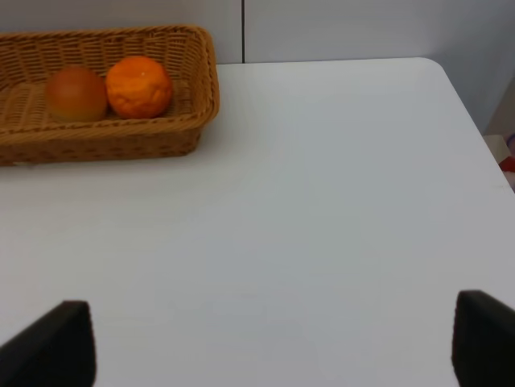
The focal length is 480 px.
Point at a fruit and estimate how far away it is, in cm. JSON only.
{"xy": [138, 84], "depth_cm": 51.5}
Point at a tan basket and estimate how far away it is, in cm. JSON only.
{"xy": [33, 139], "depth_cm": 46.1}
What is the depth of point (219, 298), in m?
0.415
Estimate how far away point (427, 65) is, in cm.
64.5
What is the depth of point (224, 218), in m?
0.475
